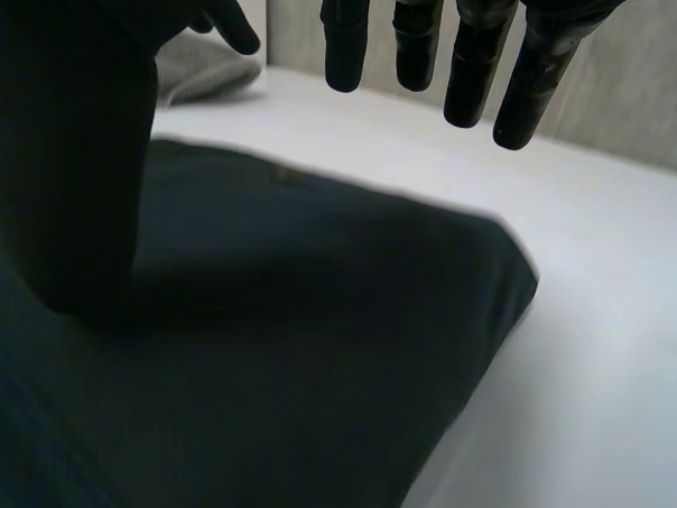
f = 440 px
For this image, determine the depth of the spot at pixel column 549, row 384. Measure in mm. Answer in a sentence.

Seen from the camera, the spot at pixel column 549, row 384 lies at a depth of 209 mm.

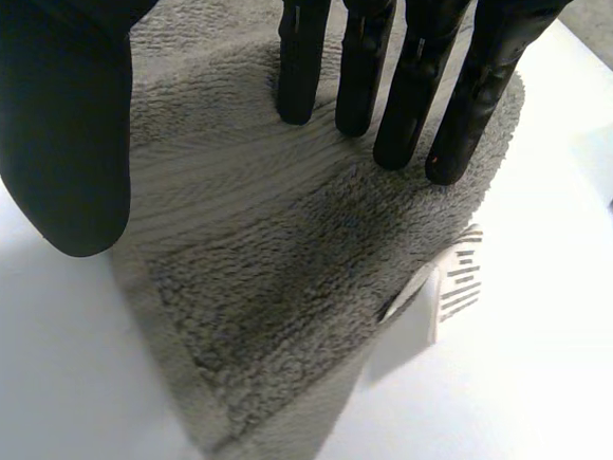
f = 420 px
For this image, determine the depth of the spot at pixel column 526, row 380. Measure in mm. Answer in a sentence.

Seen from the camera, the spot at pixel column 526, row 380 lies at a depth of 167 mm.

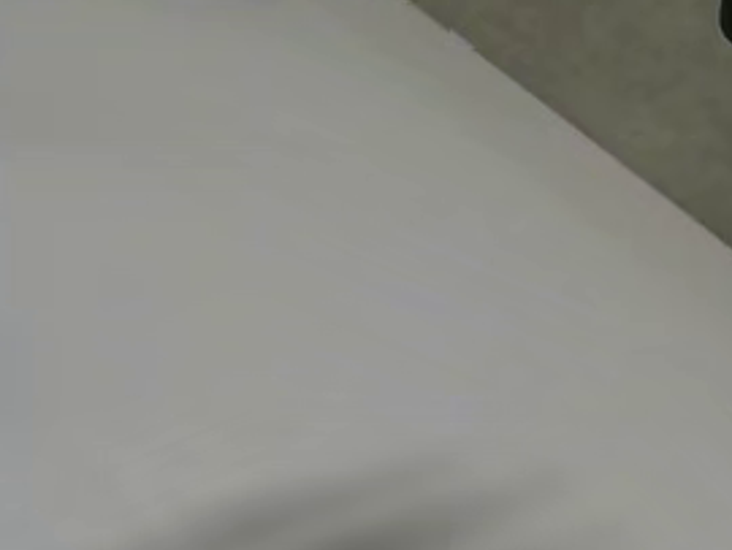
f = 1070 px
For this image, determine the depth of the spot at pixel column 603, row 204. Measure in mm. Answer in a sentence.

Seen from the camera, the spot at pixel column 603, row 204 lies at a depth of 637 mm.

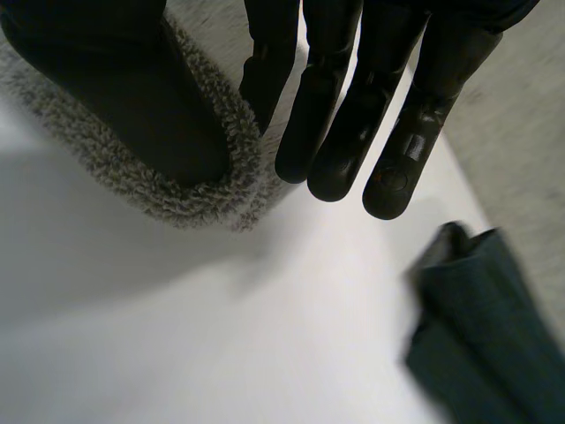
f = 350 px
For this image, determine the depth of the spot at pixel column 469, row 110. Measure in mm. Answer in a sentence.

Seen from the camera, the spot at pixel column 469, row 110 lies at a depth of 599 mm.

